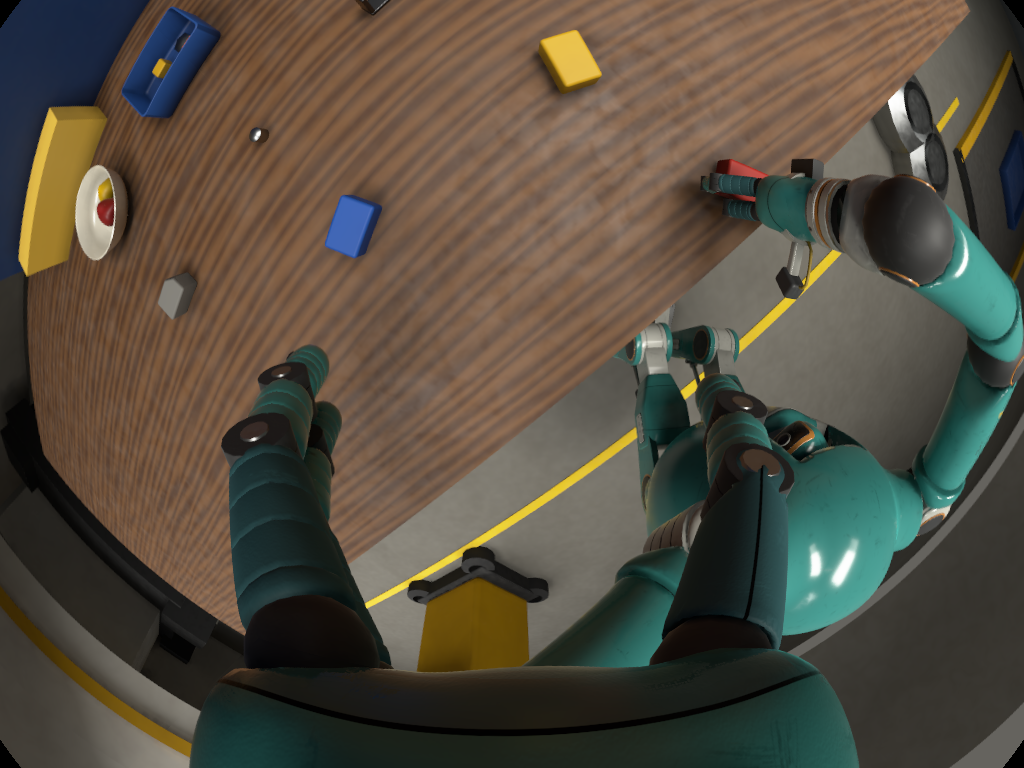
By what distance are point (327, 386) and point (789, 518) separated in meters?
0.59

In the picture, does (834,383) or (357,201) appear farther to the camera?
(834,383)

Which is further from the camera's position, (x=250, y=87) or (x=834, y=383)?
(x=834, y=383)

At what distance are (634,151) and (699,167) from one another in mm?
80

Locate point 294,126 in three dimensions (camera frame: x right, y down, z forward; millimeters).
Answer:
(-247, -293, 306)

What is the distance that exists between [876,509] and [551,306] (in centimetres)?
48.6

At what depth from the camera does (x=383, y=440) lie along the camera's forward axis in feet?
1.64

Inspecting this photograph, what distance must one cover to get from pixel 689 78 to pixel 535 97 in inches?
7.09

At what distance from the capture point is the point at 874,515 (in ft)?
0.93

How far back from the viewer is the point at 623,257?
0.39m

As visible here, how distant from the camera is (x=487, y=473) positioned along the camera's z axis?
1617mm

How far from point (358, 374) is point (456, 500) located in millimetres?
1365

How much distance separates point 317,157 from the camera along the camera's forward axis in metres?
0.33

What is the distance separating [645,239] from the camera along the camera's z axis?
378mm

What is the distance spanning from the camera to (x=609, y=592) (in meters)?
0.30

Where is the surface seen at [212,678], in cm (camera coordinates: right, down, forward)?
(-402.9, 396.2, 275.2)

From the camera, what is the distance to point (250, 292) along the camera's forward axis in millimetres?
395

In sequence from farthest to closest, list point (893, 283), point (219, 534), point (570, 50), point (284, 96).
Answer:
point (893, 283) → point (219, 534) → point (284, 96) → point (570, 50)

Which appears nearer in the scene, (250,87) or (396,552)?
(250,87)

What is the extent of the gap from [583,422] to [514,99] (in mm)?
1303

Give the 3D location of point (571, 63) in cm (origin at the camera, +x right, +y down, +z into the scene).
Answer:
(5.7, -30.8, 26.6)

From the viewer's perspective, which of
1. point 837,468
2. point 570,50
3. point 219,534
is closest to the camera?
point 570,50

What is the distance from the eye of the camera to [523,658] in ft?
5.14
